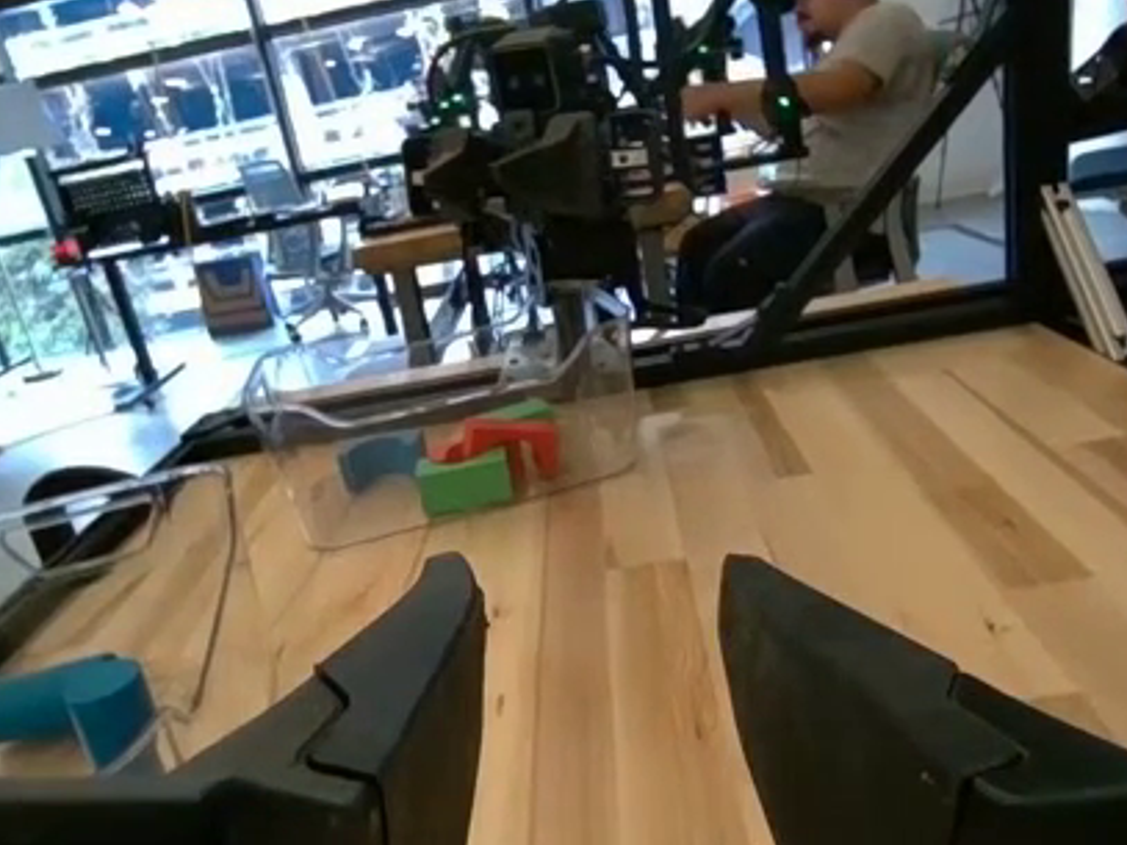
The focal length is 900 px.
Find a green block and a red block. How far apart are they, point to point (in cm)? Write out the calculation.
Green block: pixel (463, 486), depth ≈ 51.8 cm
Red block: pixel (513, 436), depth ≈ 51.2 cm
Gap across the image ≈ 4.1 cm
Depth gap = 51.8 - 51.2 = 0.6 cm
Total distance = √(gap across the image² + depth gap²) = √(4.1² + 0.6²) = 4.1 cm
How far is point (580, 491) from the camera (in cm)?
50.7
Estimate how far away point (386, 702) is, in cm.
6.9
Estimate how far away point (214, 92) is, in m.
3.62
